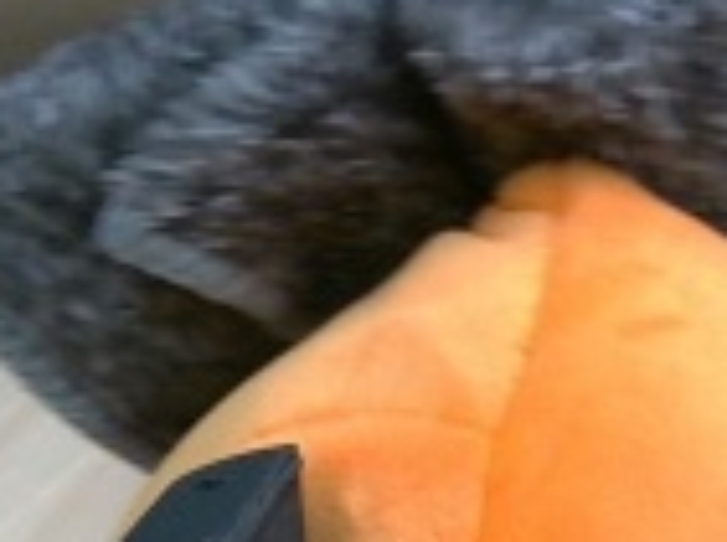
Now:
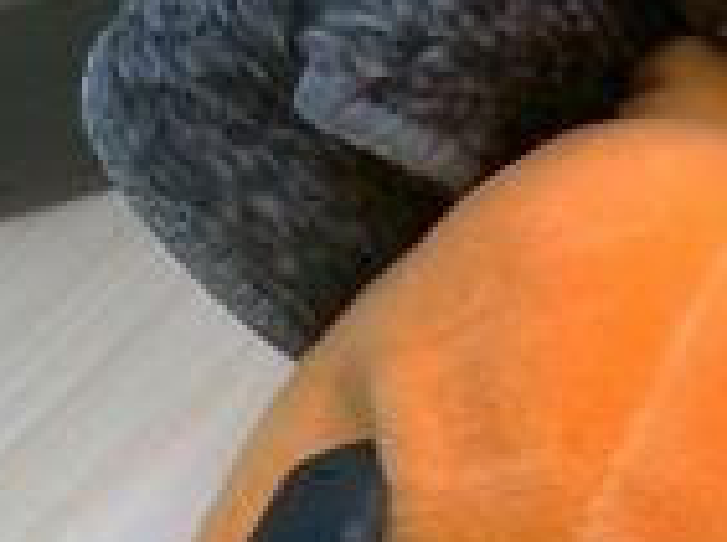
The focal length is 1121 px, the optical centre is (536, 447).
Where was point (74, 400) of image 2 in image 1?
out of view
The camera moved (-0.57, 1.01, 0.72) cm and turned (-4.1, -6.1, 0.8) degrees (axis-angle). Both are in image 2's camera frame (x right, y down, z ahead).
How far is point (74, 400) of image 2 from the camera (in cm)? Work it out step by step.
In image 1: out of view, so can't triangulate
Depth by eye ≈ 26.0 cm
